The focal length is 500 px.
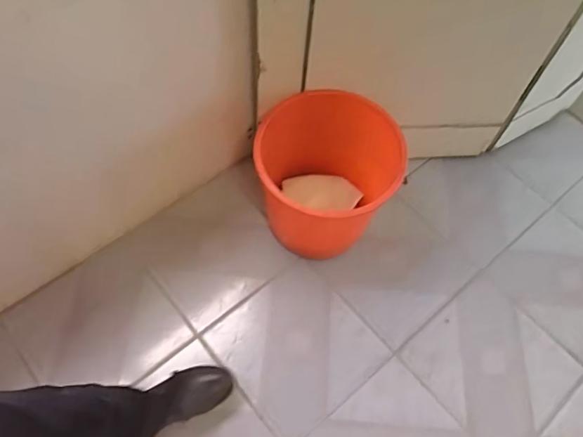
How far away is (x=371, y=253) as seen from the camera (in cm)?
121.2

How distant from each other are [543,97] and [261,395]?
1.010 m

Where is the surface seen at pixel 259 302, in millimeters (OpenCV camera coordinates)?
(-74, 194, 1160)

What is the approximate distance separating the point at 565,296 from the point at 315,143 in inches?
28.27

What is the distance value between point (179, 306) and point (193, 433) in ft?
0.984

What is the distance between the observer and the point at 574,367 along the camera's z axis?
44.37 inches

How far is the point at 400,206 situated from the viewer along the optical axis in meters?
1.269

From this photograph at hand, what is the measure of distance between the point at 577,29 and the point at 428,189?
0.477 m

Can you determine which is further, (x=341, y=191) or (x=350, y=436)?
(x=341, y=191)

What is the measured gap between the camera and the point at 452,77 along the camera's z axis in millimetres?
1190

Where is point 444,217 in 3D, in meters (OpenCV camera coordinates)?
(0.391, -0.003, 1.284)

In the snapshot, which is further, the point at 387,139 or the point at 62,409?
the point at 387,139

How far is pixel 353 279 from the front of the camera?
118.1 cm

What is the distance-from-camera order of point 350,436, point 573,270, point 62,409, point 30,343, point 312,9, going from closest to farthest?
1. point 62,409
2. point 312,9
3. point 350,436
4. point 30,343
5. point 573,270

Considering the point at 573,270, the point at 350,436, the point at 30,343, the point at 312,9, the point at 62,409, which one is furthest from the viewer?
the point at 573,270

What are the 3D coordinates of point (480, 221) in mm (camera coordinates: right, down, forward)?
(489, 8, 1297)

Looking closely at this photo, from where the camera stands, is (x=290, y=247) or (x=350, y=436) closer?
(x=350, y=436)

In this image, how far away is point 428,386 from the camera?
1083 millimetres

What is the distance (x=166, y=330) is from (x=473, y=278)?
0.746 m

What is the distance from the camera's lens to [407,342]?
3.714 ft

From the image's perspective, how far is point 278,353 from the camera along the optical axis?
3.623 ft

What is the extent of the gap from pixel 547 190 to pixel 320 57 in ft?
2.440

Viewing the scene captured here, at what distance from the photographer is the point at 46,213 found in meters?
1.076
